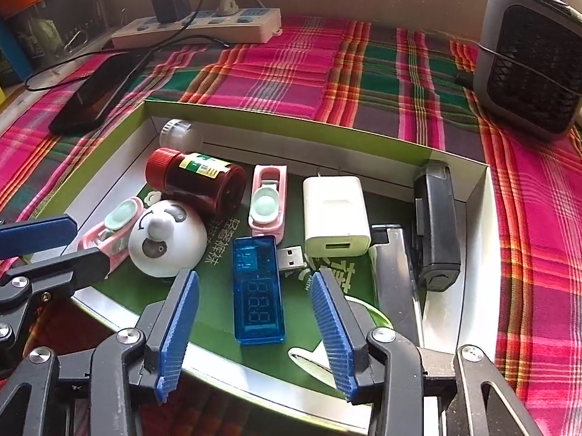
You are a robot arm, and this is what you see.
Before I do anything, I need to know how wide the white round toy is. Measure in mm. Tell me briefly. Around 40 millimetres across.
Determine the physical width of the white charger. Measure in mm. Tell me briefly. Roughly 32 millimetres.
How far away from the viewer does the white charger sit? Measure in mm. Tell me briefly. About 146 millimetres from the camera.
